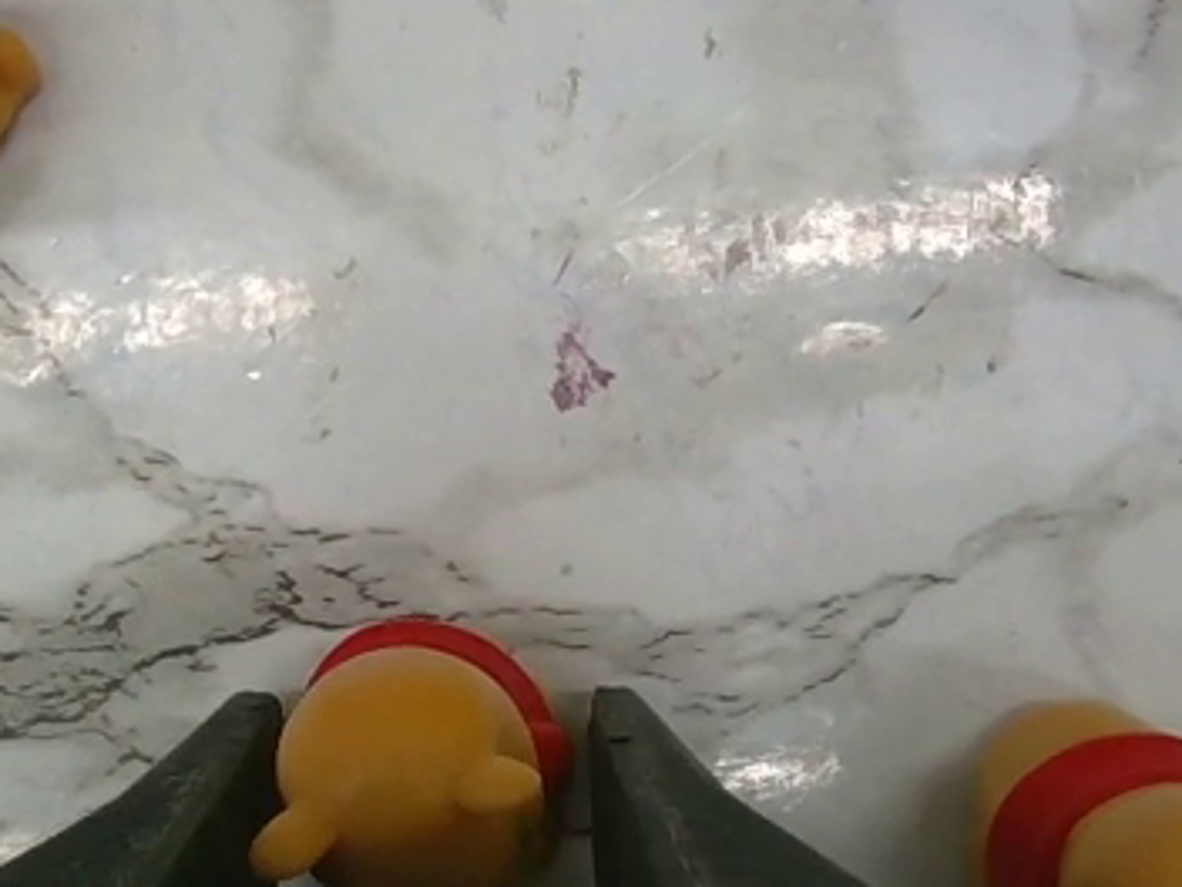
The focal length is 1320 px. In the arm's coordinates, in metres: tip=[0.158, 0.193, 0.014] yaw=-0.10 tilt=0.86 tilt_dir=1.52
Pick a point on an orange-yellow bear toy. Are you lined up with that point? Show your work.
Orange-yellow bear toy: pixel (404, 797)
Spot straight below the gripper: (435, 729)
Offset right in the picture ≈ 0.002 m
Offset up in the picture ≈ 0.000 m
Picture right, in the arm's axes = (cos(yaw), sin(yaw)) = (cos(-0.10), sin(-0.10)) = (0.995, -0.100)
Picture up, in the arm's axes = (-sin(yaw), cos(yaw)) = (0.100, 0.995)
Move = offset right * picture right + offset up * picture up = 0.002 * (0.995, -0.100) + 0.000 * (0.100, 0.995) = (0.002, 0.000) m
Goal = tip + move = (0.158, 0.193) + (0.002, 0.000) = (0.160, 0.193) m
Length of the move = sqrt(0.002^2 + 0.000^2) = 0.002 m
Lined up (within 0.02 m)? 0.002 < 0.02, so yes
